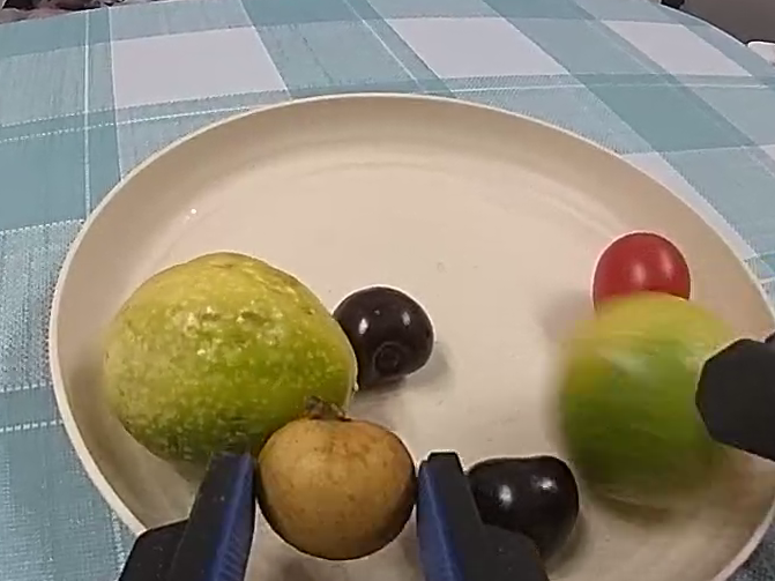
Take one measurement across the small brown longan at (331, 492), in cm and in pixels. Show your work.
Real size: about 2.5 cm
Endpoints: (309, 556), (356, 420)
Size in the image = sqrt((356 - 309)^2 + (556 - 420)^2) = 144 px
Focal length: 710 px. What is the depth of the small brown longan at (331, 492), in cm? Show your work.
Depth = focal length * real size / size in the image = 710 * 2.5 / 144 = 12.3 cm
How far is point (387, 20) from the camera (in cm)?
37.9
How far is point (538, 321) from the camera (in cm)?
20.3
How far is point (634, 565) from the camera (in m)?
0.14
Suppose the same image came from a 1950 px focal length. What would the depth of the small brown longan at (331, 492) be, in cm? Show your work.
Depth = focal length * real size / size in the image = 1950 * 2.5 / 144 = 33.9 cm
